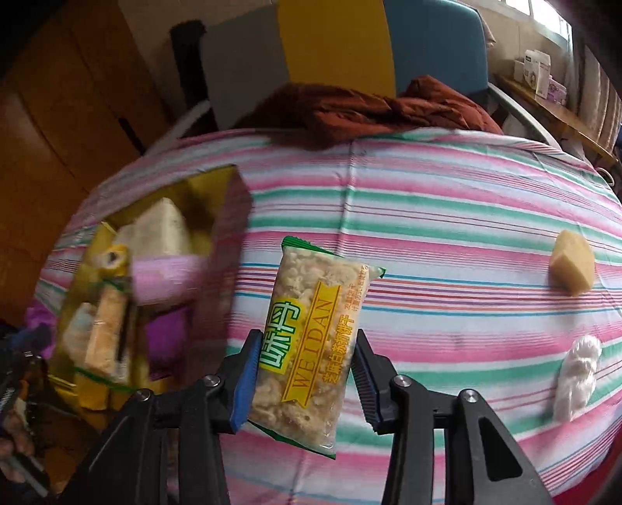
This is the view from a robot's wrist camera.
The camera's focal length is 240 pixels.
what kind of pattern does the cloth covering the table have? it has stripes in pink, green, white and blue.
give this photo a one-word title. grasping
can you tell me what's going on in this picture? a black two-jawed gripper is positioned around a clear packet of pale food pieces on a cloth-covered table, with a box of assorted items to the left and a chair behind.
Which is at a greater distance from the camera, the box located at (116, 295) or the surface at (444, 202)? The surface at (444, 202)
